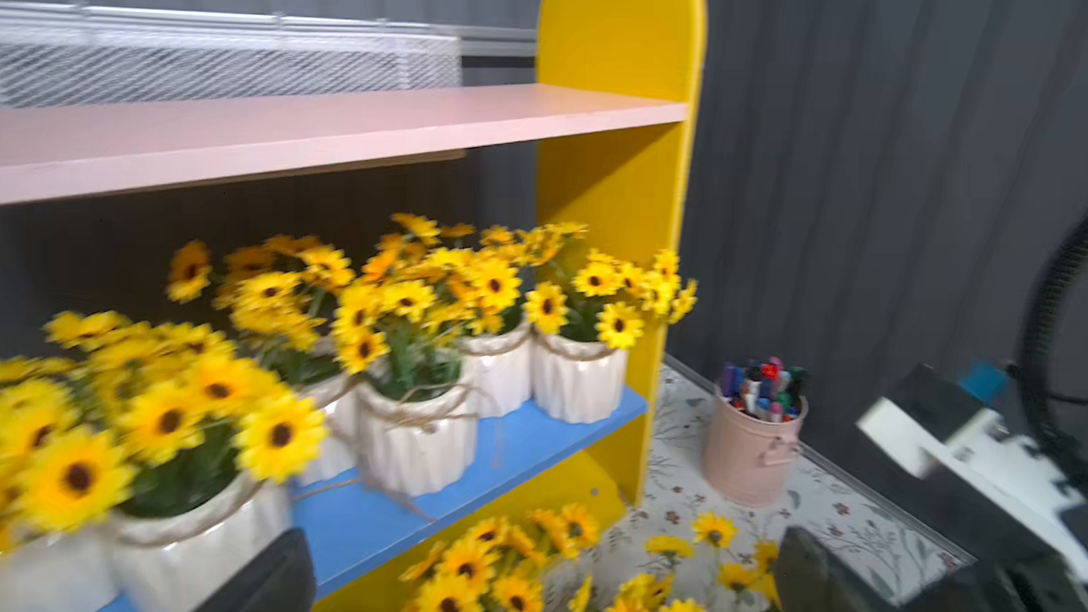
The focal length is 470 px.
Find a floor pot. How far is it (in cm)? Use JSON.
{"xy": [577, 369], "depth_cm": 42.0}
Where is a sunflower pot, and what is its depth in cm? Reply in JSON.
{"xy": [178, 557], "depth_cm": 26.2}
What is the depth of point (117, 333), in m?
0.292
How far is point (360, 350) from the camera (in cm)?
33.8
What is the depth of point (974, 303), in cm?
49.1
